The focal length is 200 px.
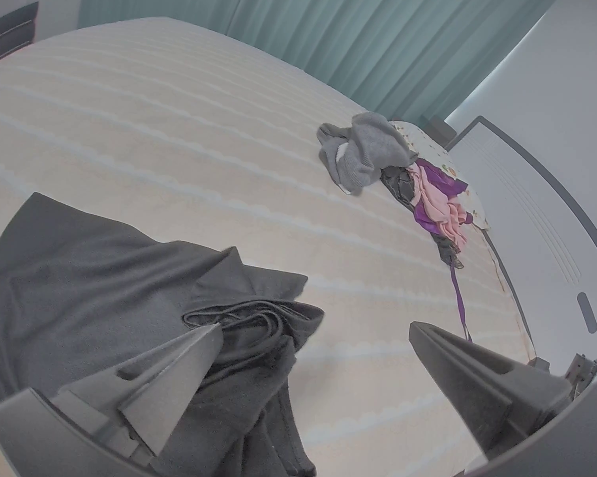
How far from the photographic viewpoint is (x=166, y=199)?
0.195 meters

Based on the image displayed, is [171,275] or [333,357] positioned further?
[333,357]

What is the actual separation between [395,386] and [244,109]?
20.26 inches

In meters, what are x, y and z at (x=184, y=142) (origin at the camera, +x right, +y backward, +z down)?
(-0.159, -0.247, -0.129)

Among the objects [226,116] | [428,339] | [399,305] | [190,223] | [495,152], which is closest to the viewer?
[428,339]

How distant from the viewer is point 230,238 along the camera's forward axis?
208 mm

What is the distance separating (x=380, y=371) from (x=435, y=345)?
0.171 metres

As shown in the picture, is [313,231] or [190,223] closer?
[190,223]

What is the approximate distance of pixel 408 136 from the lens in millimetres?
926

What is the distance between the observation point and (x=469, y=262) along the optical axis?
48.6 cm

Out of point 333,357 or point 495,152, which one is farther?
point 495,152

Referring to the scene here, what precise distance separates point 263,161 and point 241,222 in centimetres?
12.4

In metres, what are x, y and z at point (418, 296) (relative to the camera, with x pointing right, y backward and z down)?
(0.194, -0.297, 0.097)

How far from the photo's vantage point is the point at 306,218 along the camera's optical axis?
275mm

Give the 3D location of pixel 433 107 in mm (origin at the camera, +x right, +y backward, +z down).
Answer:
(1033, -1207, -1016)

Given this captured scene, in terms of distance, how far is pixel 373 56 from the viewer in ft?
3.308

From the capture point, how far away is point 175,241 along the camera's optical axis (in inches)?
6.24

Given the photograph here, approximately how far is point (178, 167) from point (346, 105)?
0.865 meters

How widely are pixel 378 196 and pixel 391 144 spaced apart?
115 millimetres

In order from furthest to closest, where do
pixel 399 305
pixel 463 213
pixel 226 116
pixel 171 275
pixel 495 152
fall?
1. pixel 495 152
2. pixel 463 213
3. pixel 226 116
4. pixel 399 305
5. pixel 171 275

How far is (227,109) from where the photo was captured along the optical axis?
1.109 feet

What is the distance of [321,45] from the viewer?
101.0cm

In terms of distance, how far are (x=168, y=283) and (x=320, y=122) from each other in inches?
20.72
